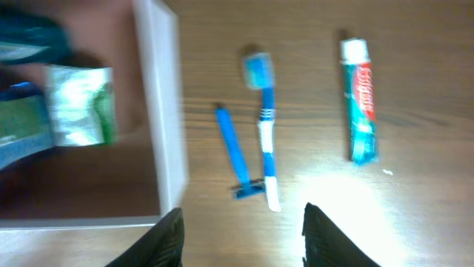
(1) Grasp planning: width of the red-and-green toothpaste tube?
Solution: 0.027 m
(2) How much does the red-and-green toothpaste tube measure along its longest side?
Solution: 0.143 m
(3) What is the distance between the camera and the red-and-green toothpaste tube?
Solution: 0.255 m
(4) What's the range from the camera to the blue-and-white toothbrush?
Solution: 0.257 m
